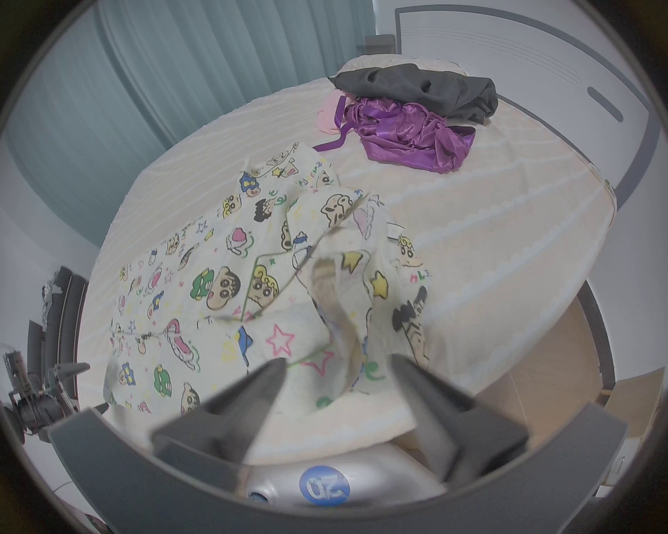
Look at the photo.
How far away from the viewer does point 236,215 sit? Reply in plain English.

Roughly 26.4 cm.

If you stretched a string from point 460,331 straight to point 476,126, how long would it be? Reply in plain English.

I'd say 50.0 cm.

Point 460,331 and point 476,126: which of them is farther from the lens? Reply in plain English.

Looks like point 476,126.

How far is point 248,352 away from point 313,156? Reply in plain English.

It comes to 28.0 cm.

